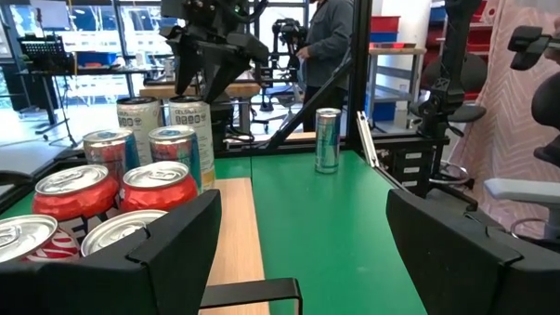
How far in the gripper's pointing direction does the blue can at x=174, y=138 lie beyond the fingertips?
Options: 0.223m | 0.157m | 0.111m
0.223m
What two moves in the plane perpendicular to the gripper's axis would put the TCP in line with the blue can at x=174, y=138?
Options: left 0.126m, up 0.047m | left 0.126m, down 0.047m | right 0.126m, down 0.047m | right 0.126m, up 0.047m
left 0.126m, down 0.047m
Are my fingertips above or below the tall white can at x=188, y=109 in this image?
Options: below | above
below
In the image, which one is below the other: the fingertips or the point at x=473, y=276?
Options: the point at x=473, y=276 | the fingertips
the point at x=473, y=276
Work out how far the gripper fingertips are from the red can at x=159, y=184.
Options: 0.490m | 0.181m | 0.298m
0.181m
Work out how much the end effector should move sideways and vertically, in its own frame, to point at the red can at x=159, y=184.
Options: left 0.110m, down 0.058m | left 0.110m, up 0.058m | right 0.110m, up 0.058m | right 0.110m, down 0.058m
left 0.110m, down 0.058m
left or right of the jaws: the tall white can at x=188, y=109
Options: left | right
left
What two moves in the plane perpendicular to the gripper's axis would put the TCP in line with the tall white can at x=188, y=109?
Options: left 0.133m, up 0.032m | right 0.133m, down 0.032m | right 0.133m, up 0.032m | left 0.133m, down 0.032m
left 0.133m, down 0.032m
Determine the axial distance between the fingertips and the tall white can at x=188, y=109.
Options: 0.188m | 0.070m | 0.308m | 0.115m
0.308m
